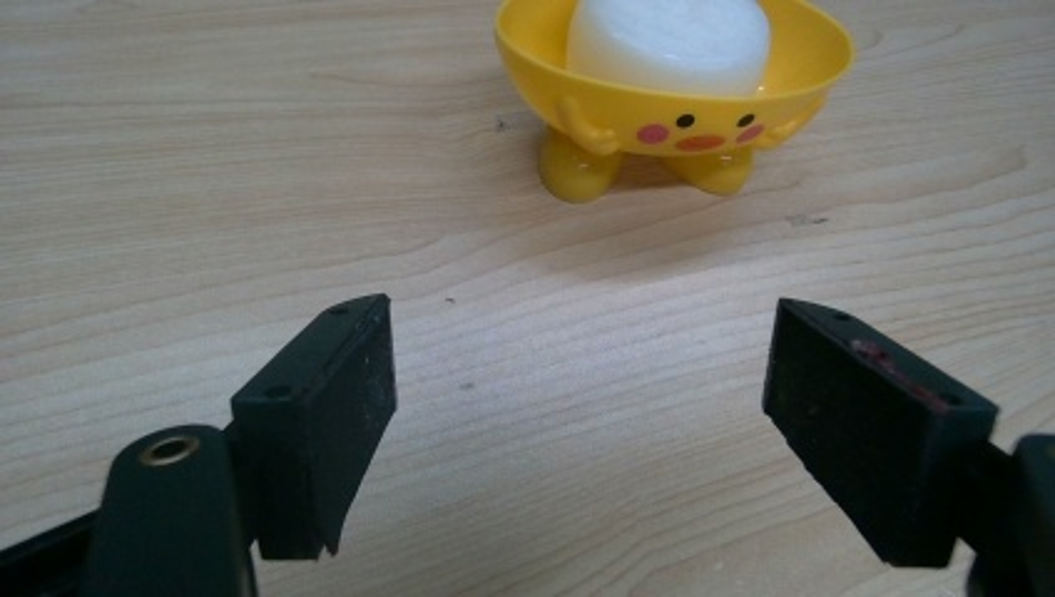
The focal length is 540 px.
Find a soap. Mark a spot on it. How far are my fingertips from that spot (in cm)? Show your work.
Where the fingertips would meet: at (573, 334), depth ≈ 11.4 cm
Soap: at (680, 46), depth ≈ 16.3 cm
Forward = object depth - fingertip depth = 16.3 - 11.4 = 4.9 cm
Right of the fingertips ≈ 3.7 cm
Down from the fingertips ≈ -8.4 cm
Distance = √(forward² + right² + down²) = √(4.9² + 3.7² + (-8.4)²) = 10.4 cm
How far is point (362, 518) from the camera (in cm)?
14.1
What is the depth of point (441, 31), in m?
0.254
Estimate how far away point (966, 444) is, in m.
0.065
